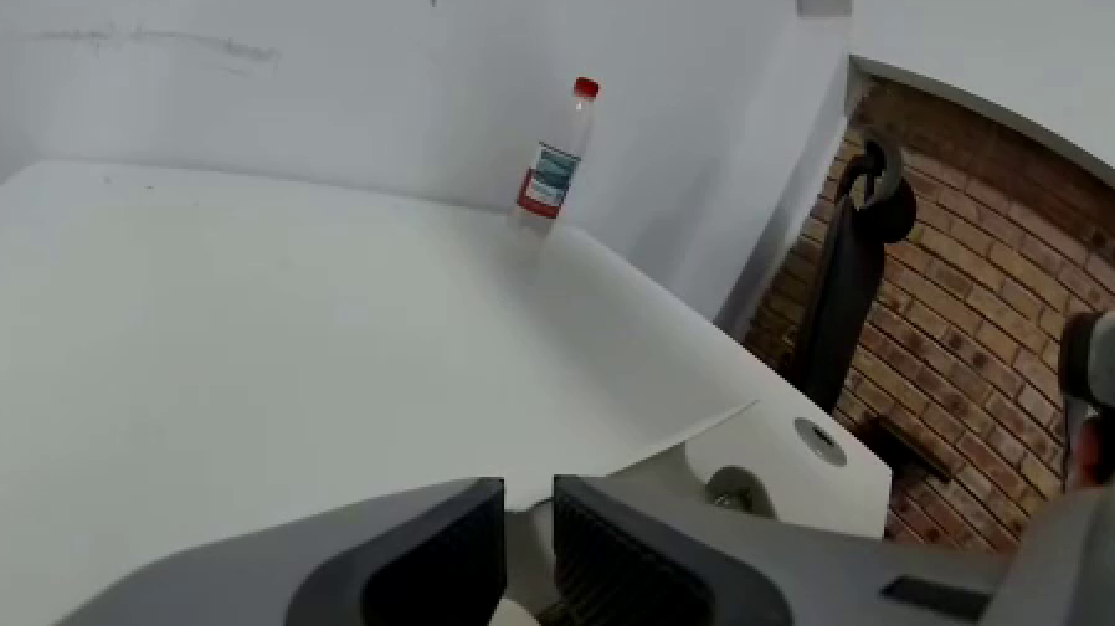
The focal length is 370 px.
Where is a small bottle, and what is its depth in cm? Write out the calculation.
Location: (562, 147)
Endpoints: (529, 227), (586, 81)
Apparent span = √((586 - 529)² + (227 - 81)²) = 157 px
Physical span ≈ 22.0 cm
Distance from the camera = focal length · physical span / apparent span = 370 · 22.0 / 157 = 51.8 cm
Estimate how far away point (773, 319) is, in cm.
103.6
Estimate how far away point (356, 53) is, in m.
0.388
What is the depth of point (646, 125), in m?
0.690
